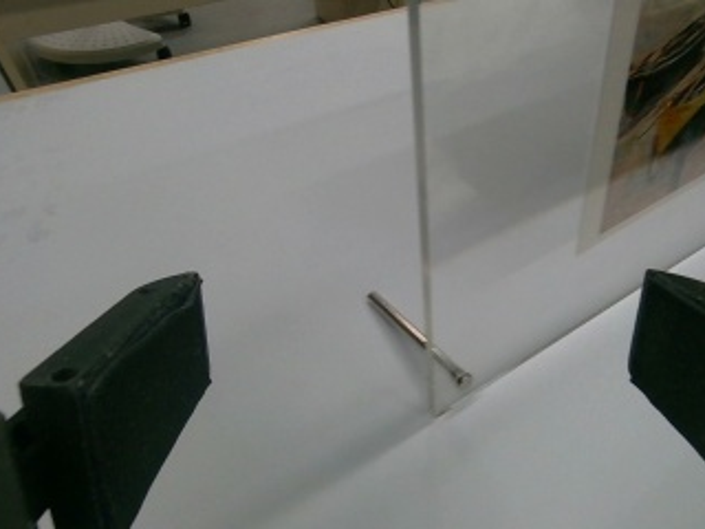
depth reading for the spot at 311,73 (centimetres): 41.6
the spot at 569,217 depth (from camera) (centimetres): 18.3
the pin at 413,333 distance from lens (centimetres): 22.8
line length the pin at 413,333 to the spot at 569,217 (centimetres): 8.8
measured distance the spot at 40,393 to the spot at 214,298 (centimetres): 18.9
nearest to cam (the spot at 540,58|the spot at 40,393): spot at 40,393
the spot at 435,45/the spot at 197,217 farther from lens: spot at 197,217
